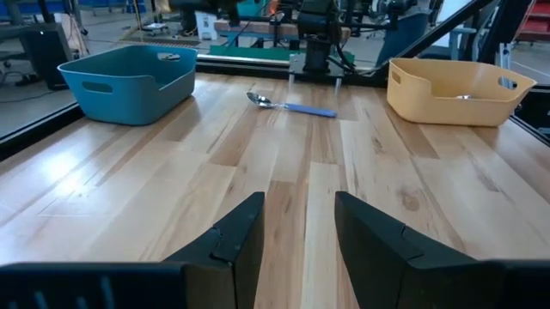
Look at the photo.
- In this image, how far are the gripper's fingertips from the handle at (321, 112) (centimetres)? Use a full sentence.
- Distance from the claw tips to the handle at (321, 112) is estimated at 39.6 centimetres.
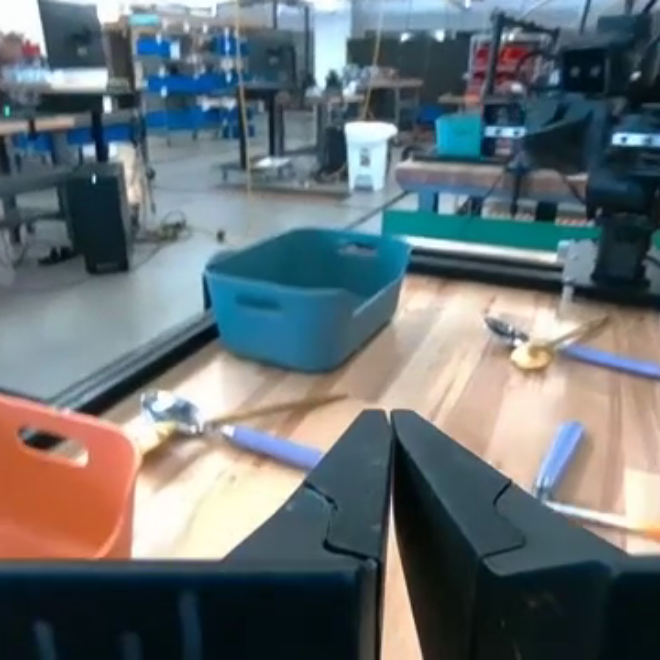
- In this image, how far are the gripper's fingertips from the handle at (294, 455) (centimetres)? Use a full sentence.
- Distance from the claw tips to the handle at (294, 455) is estimated at 29.7 centimetres.
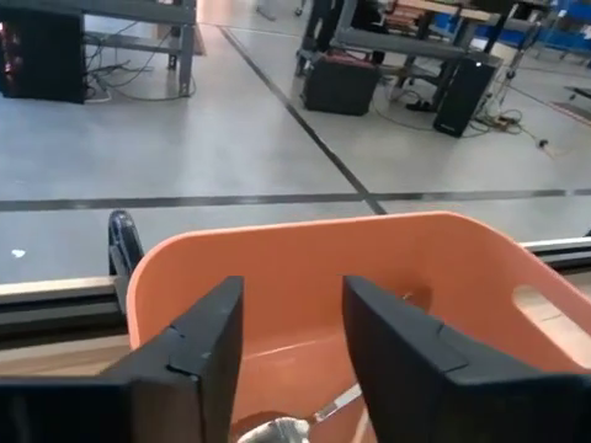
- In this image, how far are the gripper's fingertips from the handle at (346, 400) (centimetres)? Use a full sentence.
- Distance from the claw tips to the handle at (346, 400) is estimated at 12.0 centimetres.
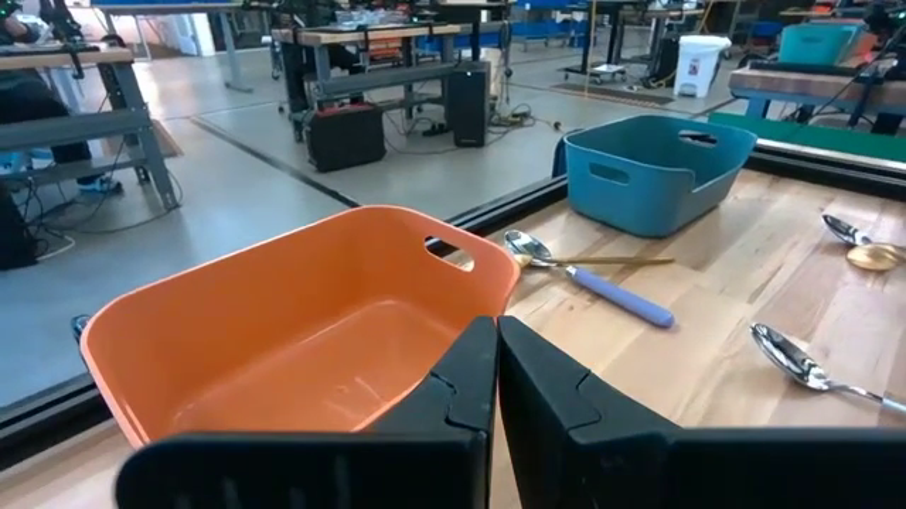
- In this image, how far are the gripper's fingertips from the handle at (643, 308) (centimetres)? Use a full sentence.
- Distance from the claw tips to the handle at (643, 308) is estimated at 27.8 centimetres.
